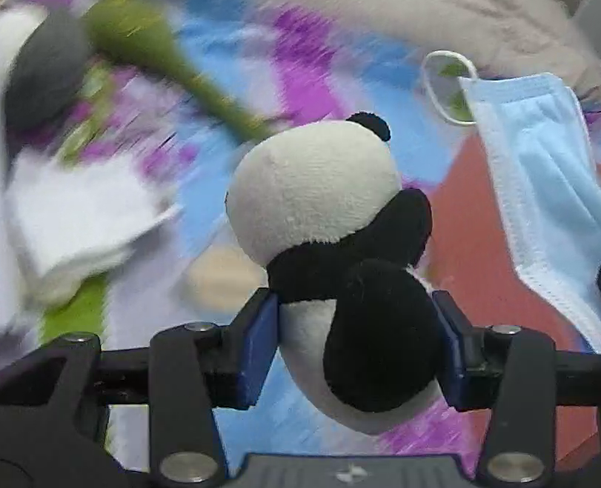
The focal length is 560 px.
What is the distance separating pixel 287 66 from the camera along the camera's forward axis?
25.59 inches

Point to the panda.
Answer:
[347, 257]

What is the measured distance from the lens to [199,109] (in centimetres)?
54.7

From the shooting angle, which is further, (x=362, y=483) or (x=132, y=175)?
(x=132, y=175)

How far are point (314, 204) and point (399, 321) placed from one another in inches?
1.71

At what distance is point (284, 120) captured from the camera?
0.576 meters

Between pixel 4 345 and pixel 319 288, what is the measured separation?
0.864ft

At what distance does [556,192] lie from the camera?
216mm

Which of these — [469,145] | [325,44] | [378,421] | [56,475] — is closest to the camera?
[56,475]

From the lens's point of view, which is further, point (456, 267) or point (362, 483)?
point (456, 267)

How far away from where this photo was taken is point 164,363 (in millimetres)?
91

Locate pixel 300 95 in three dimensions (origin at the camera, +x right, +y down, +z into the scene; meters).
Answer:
(-0.001, -0.168, 0.617)

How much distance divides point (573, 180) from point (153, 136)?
0.390 m

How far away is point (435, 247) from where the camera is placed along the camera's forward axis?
0.506m

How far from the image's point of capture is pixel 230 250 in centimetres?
40.7

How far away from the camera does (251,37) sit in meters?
0.635

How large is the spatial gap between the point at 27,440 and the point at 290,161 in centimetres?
10.6

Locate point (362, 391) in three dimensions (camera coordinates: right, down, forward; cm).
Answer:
(1.4, 3.4, 12.4)
